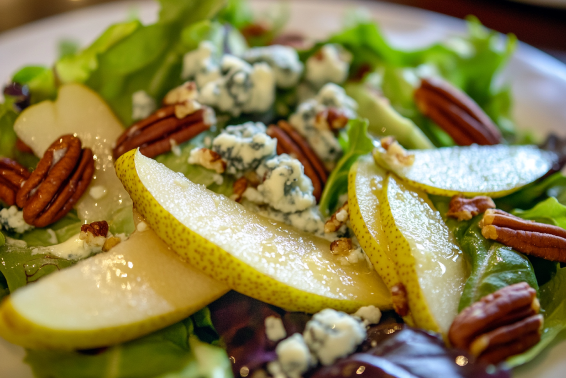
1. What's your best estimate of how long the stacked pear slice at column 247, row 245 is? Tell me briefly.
About 3.2 inches, I think.
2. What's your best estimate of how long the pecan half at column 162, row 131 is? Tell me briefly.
About 1.3 inches, I think.
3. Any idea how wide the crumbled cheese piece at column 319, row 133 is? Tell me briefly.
Just about 0.9 inches.
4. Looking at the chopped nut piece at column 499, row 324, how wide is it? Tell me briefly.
Looks like 0.6 inches.
